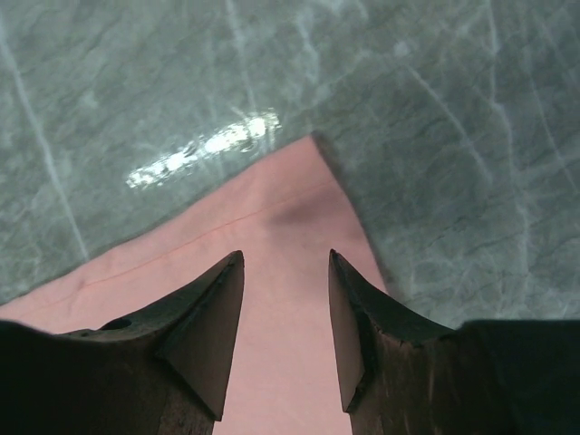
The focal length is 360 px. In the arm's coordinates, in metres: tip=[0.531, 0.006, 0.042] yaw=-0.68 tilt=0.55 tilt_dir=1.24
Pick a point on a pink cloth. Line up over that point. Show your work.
Pink cloth: at (283, 212)
Going straight down, the gripper lands at: (297, 236)
Gap right in the picture ≈ -0.007 m
Gap up in the picture ≈ 0.011 m
Picture right, in the arm's axes = (cos(yaw), sin(yaw)) = (cos(-0.68), sin(-0.68)) = (0.778, -0.629)
Picture up, in the arm's axes = (-sin(yaw), cos(yaw)) = (0.629, 0.778)
Move = gap right × picture right + gap up × picture up = -0.007 × (0.778, -0.629) + 0.011 × (0.629, 0.778) = (0.001, 0.013) m
Goal = tip + move = (0.531, 0.006) + (0.001, 0.013) = (0.532, 0.019) m
Distance to move = √(0.001² + 0.013²) = 0.013 m
Lined up to begin with (within 0.02 m)? 0.013 < 0.02, so yes
